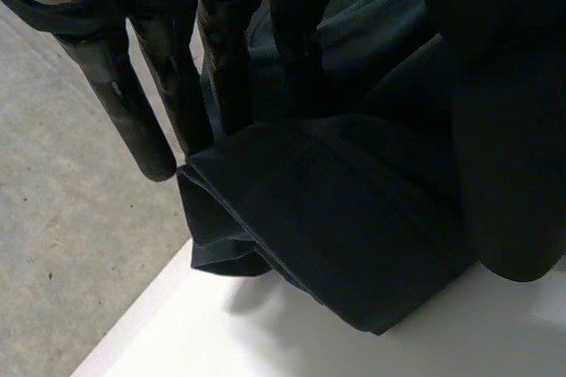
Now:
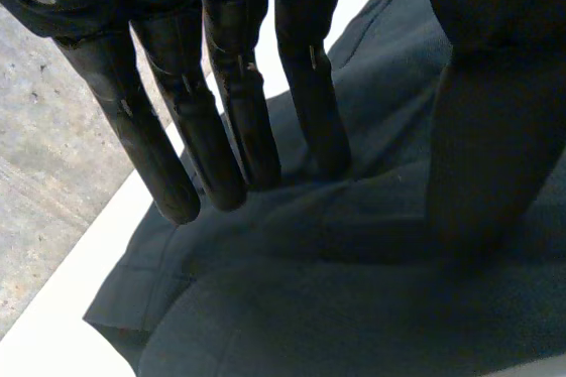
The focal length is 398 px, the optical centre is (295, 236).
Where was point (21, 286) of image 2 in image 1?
[156, 254]
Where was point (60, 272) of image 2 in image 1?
[187, 245]
